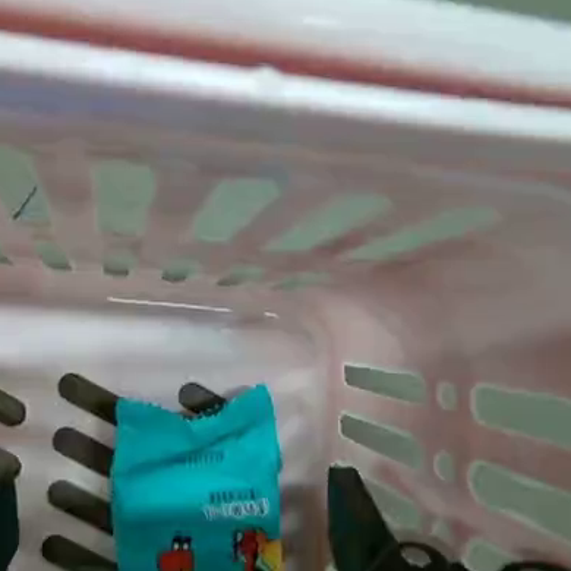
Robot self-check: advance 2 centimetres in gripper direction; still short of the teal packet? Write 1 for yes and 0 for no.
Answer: 0
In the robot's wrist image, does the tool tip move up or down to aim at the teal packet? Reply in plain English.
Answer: In this camera frame, the fingers aim at the teal packet once they move down.
